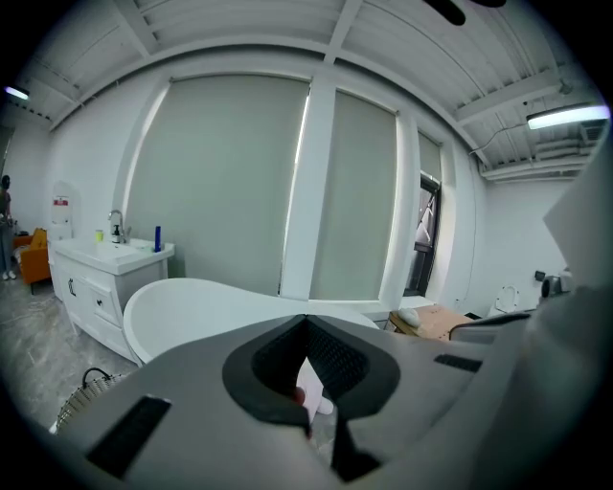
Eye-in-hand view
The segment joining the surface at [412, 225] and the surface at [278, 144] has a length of 133 cm.
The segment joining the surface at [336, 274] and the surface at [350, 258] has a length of 18 cm.
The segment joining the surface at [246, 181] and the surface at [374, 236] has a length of 118 cm.
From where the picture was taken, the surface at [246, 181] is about 101 cm away.
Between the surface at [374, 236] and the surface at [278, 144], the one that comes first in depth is the surface at [278, 144].
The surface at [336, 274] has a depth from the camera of 123 cm.
